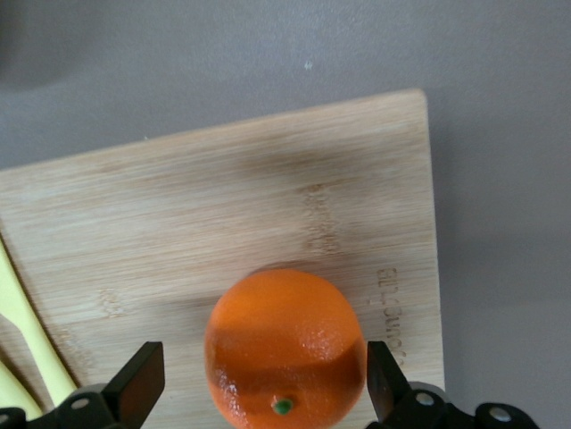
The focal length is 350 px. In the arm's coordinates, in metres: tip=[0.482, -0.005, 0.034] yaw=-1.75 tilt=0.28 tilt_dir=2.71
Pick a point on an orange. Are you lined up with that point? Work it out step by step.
Orange: pixel (284, 343)
Going straight down, the gripper lands at: (266, 349)
Gap right in the picture ~ 0.011 m
Gap up in the picture ~ 0.023 m
Picture right, in the arm's axes = (cos(yaw), sin(yaw)) = (cos(-1.75), sin(-1.75)) = (-0.178, -0.984)
Picture up, in the arm's axes = (-sin(yaw), cos(yaw)) = (0.984, -0.178)
Move = gap right * picture right + gap up * picture up = 0.011 * (-0.178, -0.984) + 0.023 * (0.984, -0.178) = (0.021, -0.015) m
New position = tip + move = (0.482, -0.005) + (0.021, -0.015) = (0.503, -0.020) m
Distance to move = sqrt(0.021**2 + (-0.015)**2) = 0.026 m
Lined up (within 0.02 m)? 0.026 >= 0.02, so no
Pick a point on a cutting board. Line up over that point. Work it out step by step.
Cutting board: pixel (128, 237)
Going straight down, the gripper lands at: (266, 349)
Gap right in the picture ~ -0.074 m
Gap up in the picture ~ 0.045 m
Picture right, in the arm's axes = (cos(yaw), sin(yaw)) = (cos(-1.75), sin(-1.75)) = (-0.178, -0.984)
Picture up, in the arm's axes = (-sin(yaw), cos(yaw)) = (0.984, -0.178)
Move = gap right * picture right + gap up * picture up = -0.074 * (-0.178, -0.984) + 0.045 * (0.984, -0.178) = (0.057, 0.065) m
New position = tip + move = (0.482, -0.005) + (0.057, 0.065) = (0.539, 0.060) m
Distance to move = sqrt(0.057**2 + 0.065**2) = 0.086 m
Lined up to begin with (within 0.02 m)? 0.086 >= 0.02, so no
